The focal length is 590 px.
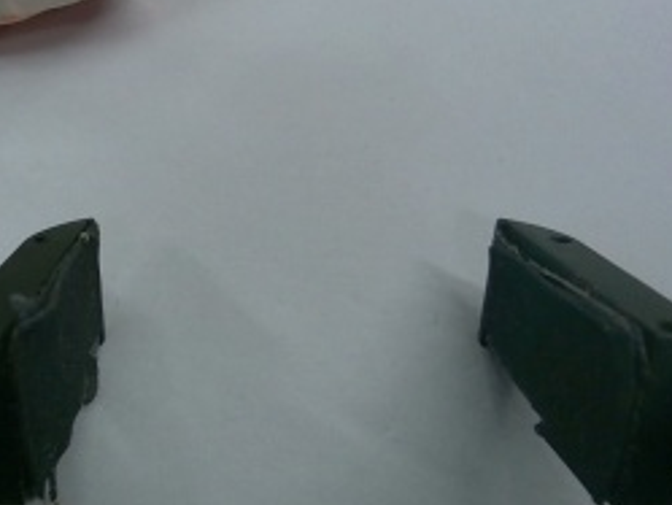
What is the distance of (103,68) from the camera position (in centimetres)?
14.0

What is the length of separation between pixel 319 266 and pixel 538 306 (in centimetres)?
5.0

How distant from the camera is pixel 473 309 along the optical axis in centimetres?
12.3

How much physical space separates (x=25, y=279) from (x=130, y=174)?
0.064 m

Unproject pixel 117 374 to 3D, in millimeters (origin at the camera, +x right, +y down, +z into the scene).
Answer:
(-39, 22, 102)

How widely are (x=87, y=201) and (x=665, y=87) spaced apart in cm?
15.2

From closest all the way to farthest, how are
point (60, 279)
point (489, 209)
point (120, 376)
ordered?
1. point (60, 279)
2. point (120, 376)
3. point (489, 209)

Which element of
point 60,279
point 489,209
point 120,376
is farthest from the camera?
point 489,209

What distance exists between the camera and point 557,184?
146 mm

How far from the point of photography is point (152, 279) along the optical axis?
0.391ft

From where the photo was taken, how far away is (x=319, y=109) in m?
0.145

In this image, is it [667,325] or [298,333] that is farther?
[298,333]

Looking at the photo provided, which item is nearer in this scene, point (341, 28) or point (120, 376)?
point (120, 376)

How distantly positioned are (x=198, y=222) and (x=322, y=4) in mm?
77

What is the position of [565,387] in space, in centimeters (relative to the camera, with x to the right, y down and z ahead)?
(3.0, 1.8, 8.3)

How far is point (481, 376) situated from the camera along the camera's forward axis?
0.110 meters

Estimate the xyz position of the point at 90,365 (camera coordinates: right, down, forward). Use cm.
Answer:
(-3.9, 1.8, 8.9)

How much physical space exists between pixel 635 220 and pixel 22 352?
134 millimetres

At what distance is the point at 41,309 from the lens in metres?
0.065

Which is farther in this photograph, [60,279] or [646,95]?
[646,95]

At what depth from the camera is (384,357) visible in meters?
0.121

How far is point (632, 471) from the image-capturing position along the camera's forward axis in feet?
0.241

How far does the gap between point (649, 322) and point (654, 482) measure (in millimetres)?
19
